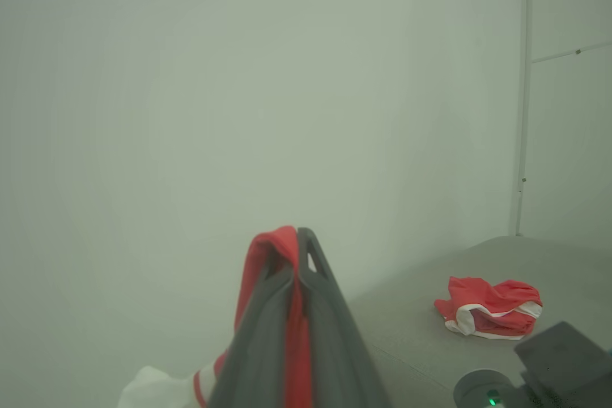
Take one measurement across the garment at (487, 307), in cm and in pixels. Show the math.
True span ~ 10.2 cm
Opposite edges: (486, 337), (489, 284)
Apparent span = sqrt((489 - 486)**2 + (337 - 284)**2) = 53 px
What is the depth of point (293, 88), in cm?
68.9
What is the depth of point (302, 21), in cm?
66.5
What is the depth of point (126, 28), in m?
0.482
